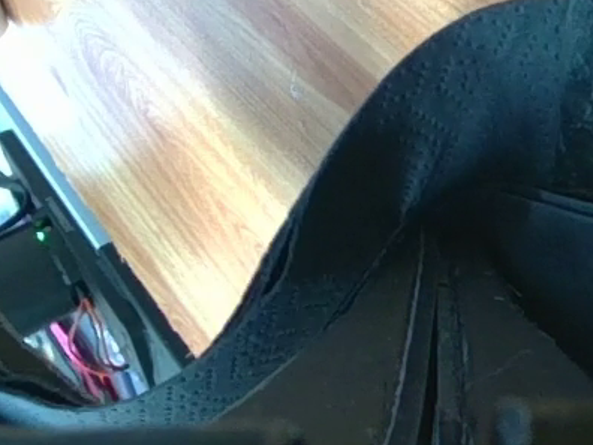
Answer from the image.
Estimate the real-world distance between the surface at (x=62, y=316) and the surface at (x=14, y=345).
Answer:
Measured point to point, the surface at (x=62, y=316) and the surface at (x=14, y=345) are 44.6 cm apart.
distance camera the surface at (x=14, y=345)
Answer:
In camera coordinates, the surface at (x=14, y=345) has a depth of 17.5 cm.
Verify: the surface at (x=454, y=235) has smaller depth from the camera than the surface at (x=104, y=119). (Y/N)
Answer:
Y
